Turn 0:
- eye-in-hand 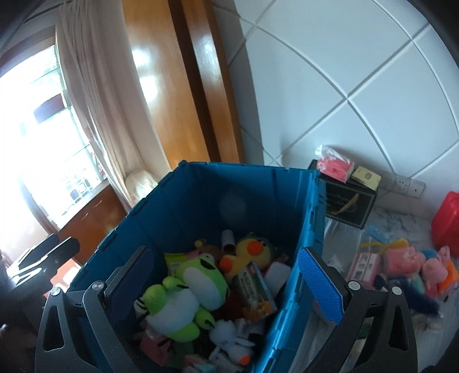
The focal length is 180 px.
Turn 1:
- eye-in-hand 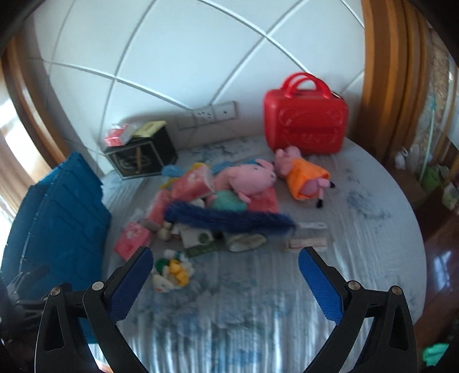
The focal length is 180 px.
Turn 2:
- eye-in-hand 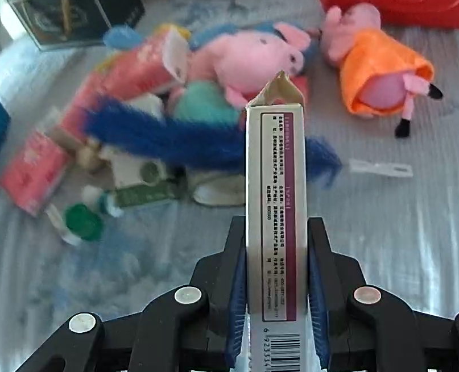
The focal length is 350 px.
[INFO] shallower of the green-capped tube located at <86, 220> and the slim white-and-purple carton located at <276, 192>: slim white-and-purple carton
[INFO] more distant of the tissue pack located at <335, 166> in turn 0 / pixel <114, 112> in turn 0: pixel <114, 112> in turn 0
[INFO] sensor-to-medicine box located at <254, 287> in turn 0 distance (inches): 14.3
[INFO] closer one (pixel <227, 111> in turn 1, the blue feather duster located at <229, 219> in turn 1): blue feather duster located at <229, 219> in turn 1
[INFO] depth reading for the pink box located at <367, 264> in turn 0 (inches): 14.3
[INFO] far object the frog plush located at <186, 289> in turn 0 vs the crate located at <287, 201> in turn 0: crate
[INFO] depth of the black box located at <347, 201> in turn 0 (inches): 20.2
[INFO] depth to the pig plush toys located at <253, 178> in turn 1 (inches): 16.6
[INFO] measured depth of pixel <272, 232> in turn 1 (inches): 15.9
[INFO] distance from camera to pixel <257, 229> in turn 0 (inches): 22.6
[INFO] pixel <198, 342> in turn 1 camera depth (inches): 11.8
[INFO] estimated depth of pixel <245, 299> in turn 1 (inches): 14.0
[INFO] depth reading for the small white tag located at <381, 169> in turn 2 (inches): 15.8
